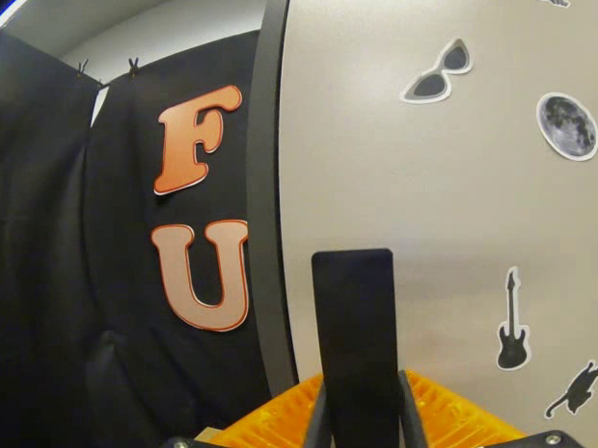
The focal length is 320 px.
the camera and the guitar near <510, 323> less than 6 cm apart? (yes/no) no
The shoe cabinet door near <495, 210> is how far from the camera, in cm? 13.8
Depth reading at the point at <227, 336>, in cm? 69.9
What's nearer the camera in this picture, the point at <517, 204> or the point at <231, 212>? point at <517, 204>
